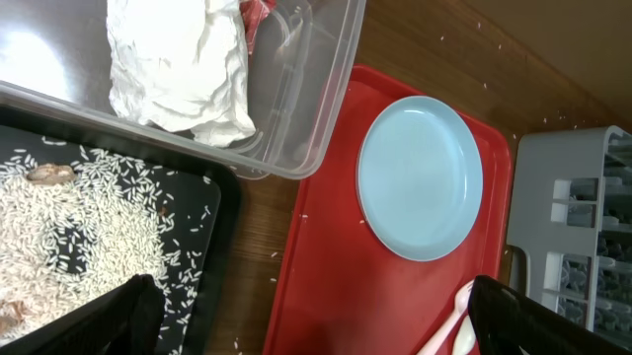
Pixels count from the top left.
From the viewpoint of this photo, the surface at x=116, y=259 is 24 centimeters away.
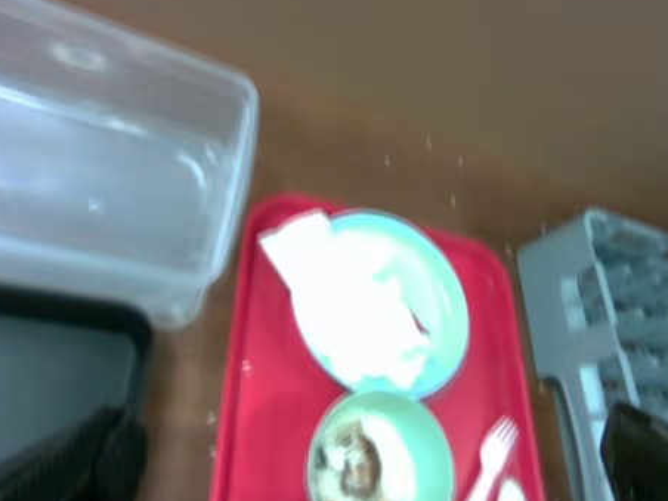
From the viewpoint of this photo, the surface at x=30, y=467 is 7 centimeters away.
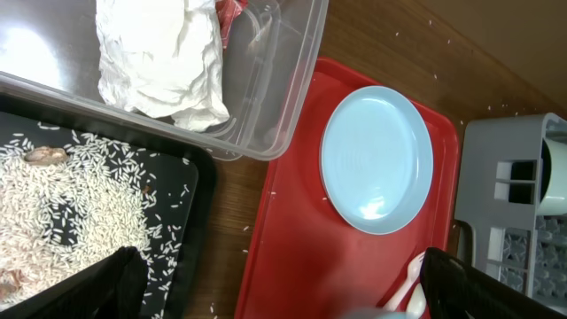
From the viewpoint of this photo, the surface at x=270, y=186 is 31 centimeters away.
